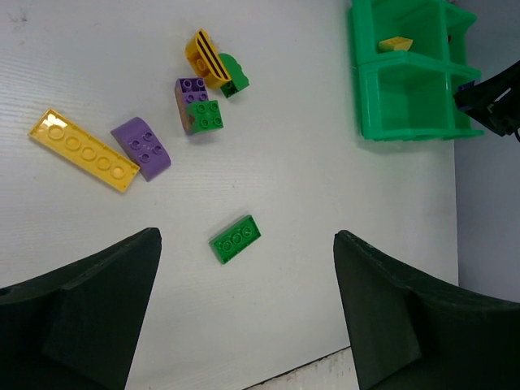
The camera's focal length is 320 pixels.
If you removed whichever of the yellow lego seen at (54, 132) or the purple brick seen at (134, 136) is further left in the image, which would remain? the purple brick
Hit the yellow lego seen at (54, 132) sideways toward the farthest side edge of the frame. Which way is that, left or right? right
If the items were listed from top to bottom as they appear in the image, would the green brick seen at (230, 243) come after the purple brick seen at (134, 136)? yes
If the arm swaps the places of the green brick seen at (230, 243) and the purple brick seen at (134, 136), which way does the green brick seen at (230, 243) travel in the image, left or right? left
